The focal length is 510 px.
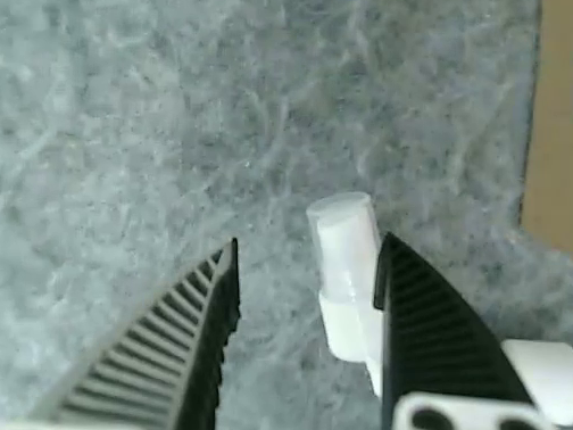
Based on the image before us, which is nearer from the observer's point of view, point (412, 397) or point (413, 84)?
point (412, 397)

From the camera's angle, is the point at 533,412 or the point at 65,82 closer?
the point at 533,412

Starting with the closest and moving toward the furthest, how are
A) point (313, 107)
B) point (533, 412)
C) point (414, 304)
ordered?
point (533, 412)
point (414, 304)
point (313, 107)

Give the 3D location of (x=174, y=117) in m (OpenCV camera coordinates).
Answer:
(-0.030, -0.026, 0.136)

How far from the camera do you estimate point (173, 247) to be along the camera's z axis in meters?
0.145

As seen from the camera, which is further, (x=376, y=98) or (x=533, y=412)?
(x=376, y=98)

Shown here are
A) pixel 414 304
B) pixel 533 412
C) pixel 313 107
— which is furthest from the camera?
pixel 313 107

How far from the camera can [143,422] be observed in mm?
80

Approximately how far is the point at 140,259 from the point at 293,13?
79 millimetres

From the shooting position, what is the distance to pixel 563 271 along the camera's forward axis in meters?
0.147

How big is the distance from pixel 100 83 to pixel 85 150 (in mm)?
18

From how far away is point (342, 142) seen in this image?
138 mm

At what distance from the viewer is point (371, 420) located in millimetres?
159

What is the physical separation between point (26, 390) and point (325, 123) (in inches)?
4.63

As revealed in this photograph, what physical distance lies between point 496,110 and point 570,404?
82mm

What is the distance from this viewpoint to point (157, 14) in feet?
0.425

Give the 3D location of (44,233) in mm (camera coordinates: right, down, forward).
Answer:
(-67, 5, 143)

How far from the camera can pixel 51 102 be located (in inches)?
5.31

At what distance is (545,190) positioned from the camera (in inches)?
5.10

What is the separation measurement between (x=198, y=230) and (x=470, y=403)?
0.087 m

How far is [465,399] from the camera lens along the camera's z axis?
0.081m

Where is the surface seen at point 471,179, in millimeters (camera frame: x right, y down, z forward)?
(51, -10, 140)
